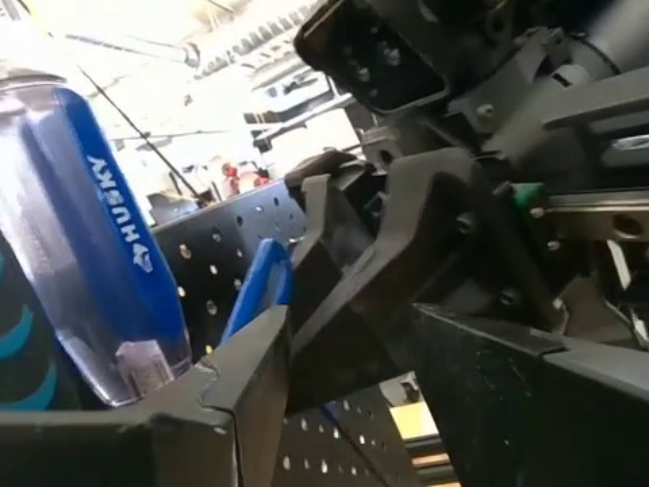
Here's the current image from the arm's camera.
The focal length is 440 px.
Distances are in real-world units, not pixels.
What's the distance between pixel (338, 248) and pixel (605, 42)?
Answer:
113 mm
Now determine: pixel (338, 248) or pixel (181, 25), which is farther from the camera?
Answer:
pixel (181, 25)
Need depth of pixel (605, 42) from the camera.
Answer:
148 mm
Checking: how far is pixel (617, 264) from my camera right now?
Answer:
117 mm
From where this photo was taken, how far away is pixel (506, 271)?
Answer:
113 mm
